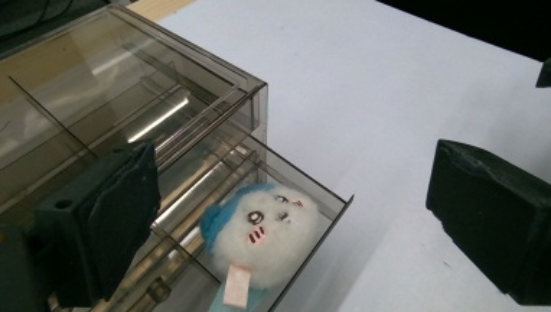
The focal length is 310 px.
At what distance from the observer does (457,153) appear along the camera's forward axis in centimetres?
8.3

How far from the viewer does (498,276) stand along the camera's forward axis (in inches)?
2.76

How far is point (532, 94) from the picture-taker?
1.043ft

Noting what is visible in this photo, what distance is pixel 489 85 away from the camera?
0.323 metres

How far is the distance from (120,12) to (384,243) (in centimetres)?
23.6

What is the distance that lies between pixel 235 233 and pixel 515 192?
109 millimetres

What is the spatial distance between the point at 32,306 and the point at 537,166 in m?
0.339

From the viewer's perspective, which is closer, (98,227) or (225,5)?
(98,227)

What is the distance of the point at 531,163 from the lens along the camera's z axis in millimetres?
267

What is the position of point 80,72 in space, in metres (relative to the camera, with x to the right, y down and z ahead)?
(-0.124, -0.052, 0.195)

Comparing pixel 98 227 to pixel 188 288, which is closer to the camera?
pixel 98 227

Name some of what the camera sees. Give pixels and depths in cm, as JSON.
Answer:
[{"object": "pulled-out drawer", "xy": [322, 210], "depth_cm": 17.7}, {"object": "small plush toy", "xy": [258, 228], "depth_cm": 14.7}]

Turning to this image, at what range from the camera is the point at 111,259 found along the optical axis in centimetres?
7.1

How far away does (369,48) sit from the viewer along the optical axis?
1.160 feet

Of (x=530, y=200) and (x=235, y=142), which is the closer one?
(x=530, y=200)

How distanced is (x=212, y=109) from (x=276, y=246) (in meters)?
0.071

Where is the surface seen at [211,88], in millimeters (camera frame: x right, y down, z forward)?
(-37, -39, 182)

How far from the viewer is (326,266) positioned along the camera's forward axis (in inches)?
8.31
